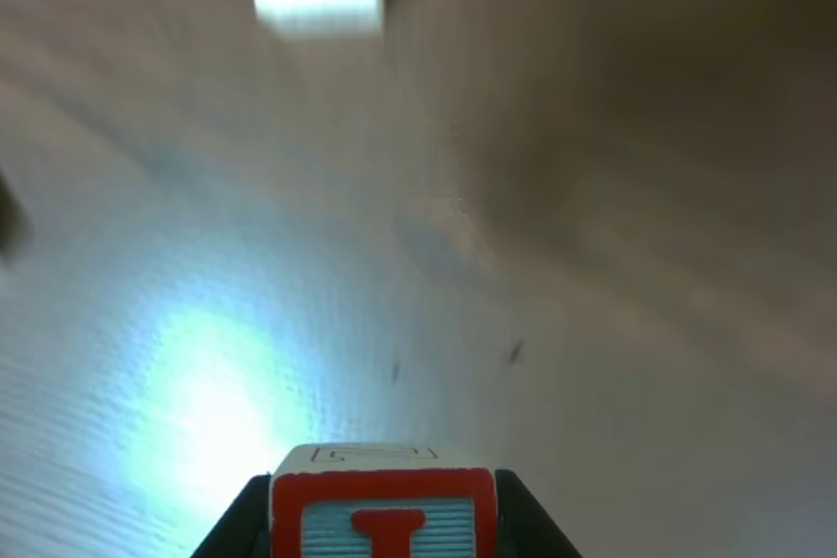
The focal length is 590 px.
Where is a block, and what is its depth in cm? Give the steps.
Location: (383, 508)
Edge pixels: (271, 539), (495, 539)
Apparent size = 495 - 271 = 224 px
Actual size ≈ 2.9 cm
Depth = focal length * actual size / apparent size = 590 * 2.9 / 224 = 7.6 cm
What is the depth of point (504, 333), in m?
0.182
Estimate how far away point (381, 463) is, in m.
0.081
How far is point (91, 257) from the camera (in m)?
0.186
